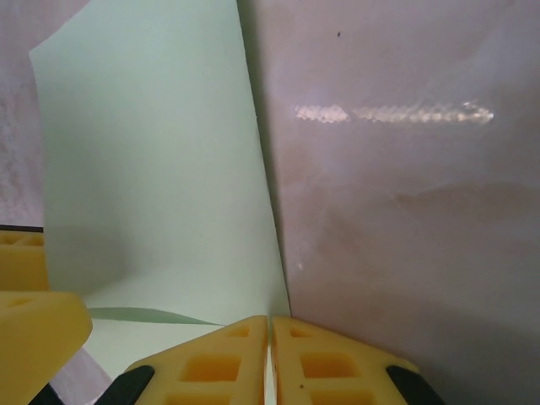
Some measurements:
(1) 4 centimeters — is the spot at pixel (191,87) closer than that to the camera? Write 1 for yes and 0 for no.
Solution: 0
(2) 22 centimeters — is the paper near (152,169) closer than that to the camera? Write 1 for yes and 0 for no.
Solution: 1
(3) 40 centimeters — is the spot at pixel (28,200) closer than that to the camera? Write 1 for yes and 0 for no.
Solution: 1
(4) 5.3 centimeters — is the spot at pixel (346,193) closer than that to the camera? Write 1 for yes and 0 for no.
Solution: 0
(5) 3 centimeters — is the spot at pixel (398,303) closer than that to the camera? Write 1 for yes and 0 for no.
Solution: 0
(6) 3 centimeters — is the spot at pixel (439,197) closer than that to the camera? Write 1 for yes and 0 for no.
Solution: 0
